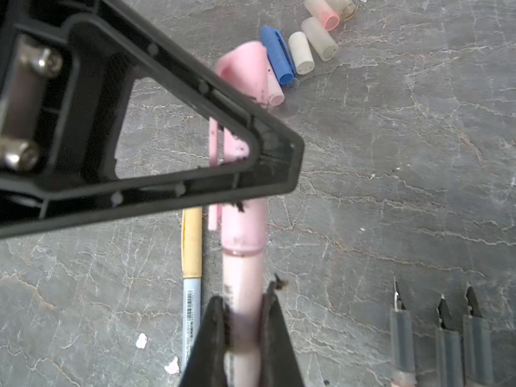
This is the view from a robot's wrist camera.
Q: Shift needed to aim at the pale pink pen at (240, 284), excluding any forward motion? Answer in inches. Format: JSON Positive means right and up.
A: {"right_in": 0.0, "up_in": 0.6}
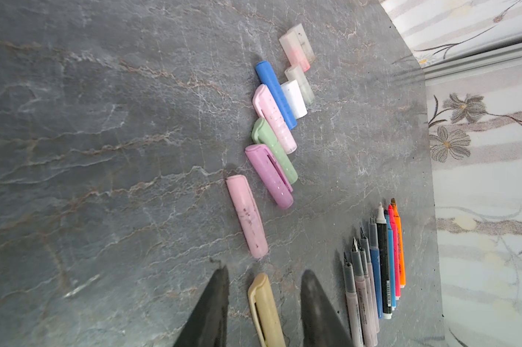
Q: Shift needed to aim at the yellow cap at (265, 310), excluding any forward motion? Answer in inches. Format: JSON Positive means right and up.
A: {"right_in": 0.1, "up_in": -3.4}
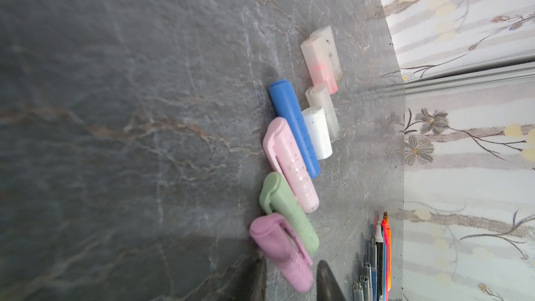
Q: Shift needed to aim at the purple cap at (280, 252), excluding any forward motion? Answer in inches. Format: JSON Positive means right and up.
A: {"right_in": -0.2, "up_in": 0.3}
